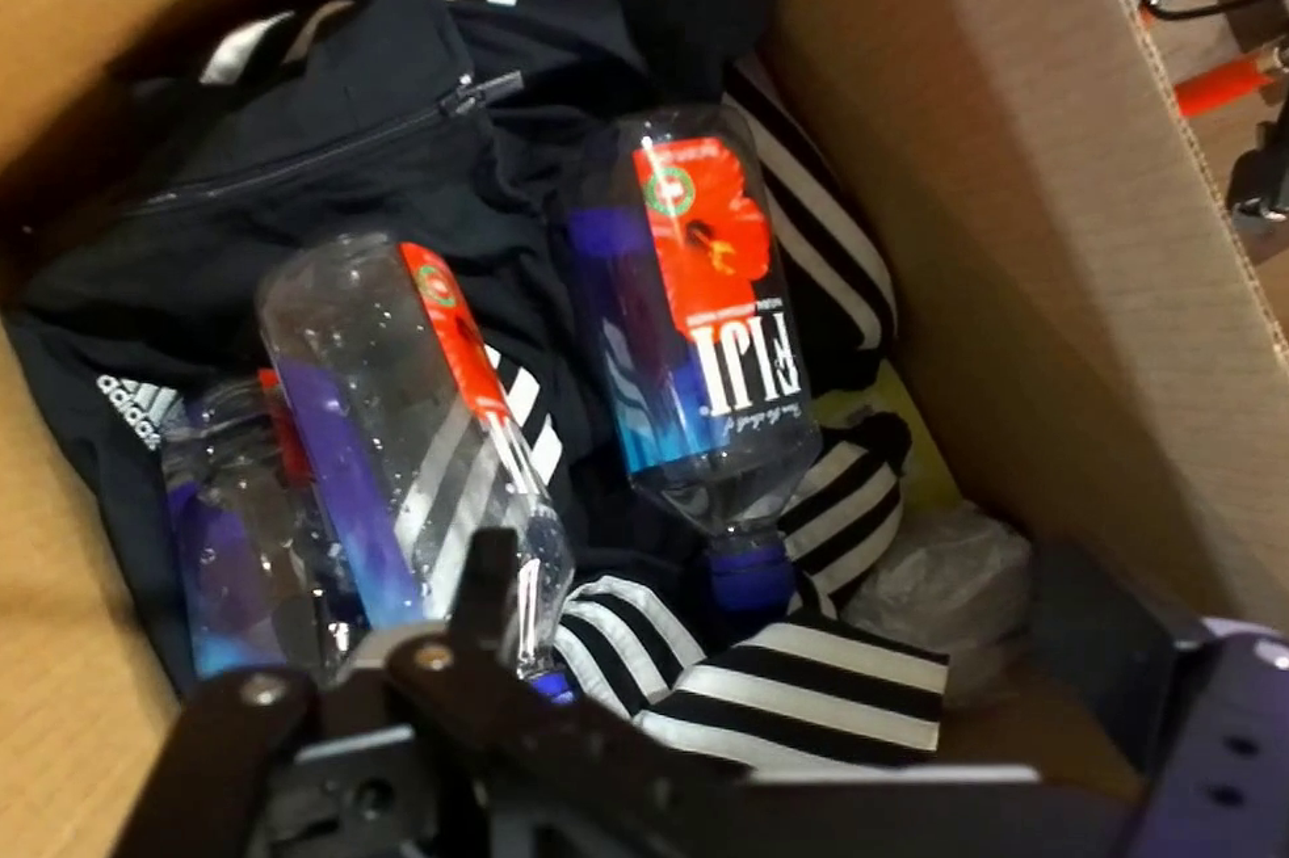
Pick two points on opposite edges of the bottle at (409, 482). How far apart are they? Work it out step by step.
True size ≈ 6.6 cm
Opposite edges: (330, 515), (523, 436)
Size in pixels = √((523 - 330)² + (515 - 436)²) = 209 px
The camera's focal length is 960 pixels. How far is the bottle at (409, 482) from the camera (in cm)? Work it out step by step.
Distance = focal length × true size / size in pixels = 960 × 6.6 / 209 = 30.3 cm
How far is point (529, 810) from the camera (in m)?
0.09
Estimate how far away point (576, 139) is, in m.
0.35
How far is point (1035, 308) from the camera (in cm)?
31.9
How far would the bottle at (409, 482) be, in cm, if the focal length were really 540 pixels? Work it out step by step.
Distance = focal length × true size / size in pixels = 540 × 6.6 / 209 = 17.1 cm
